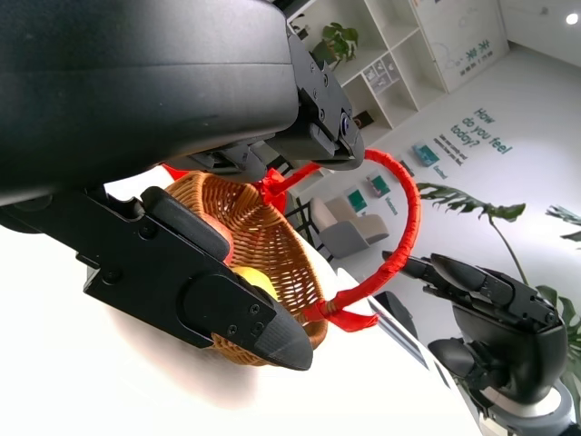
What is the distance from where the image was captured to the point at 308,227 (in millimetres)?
3202

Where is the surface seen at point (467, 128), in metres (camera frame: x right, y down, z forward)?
(1.637, -0.855, 3.413)

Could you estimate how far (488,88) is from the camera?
3.509m

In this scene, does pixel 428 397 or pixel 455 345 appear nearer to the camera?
pixel 455 345

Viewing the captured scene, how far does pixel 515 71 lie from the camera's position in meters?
3.434

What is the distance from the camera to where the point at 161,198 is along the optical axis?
0.098 m

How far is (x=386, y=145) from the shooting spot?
3944 millimetres

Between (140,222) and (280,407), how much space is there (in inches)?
13.10

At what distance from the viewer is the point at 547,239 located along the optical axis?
2.512 metres

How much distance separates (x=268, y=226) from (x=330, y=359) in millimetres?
240

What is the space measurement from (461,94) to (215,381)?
406.2 centimetres

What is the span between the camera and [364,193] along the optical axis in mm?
3693

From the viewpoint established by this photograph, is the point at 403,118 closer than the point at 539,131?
No

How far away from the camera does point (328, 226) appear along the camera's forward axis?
3.057 meters

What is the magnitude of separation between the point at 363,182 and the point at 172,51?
377.5 centimetres

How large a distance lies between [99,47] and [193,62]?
15mm

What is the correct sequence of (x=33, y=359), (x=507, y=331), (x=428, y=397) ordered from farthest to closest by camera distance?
(x=428, y=397)
(x=507, y=331)
(x=33, y=359)

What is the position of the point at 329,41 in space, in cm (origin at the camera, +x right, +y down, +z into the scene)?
(35.1, -179.9, 364.3)

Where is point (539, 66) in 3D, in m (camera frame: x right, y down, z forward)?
(2.260, -1.401, 3.294)

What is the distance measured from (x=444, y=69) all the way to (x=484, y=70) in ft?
1.408

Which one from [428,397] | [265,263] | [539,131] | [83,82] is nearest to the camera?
[83,82]

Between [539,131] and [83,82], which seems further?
[539,131]

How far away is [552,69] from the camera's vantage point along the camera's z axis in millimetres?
3201
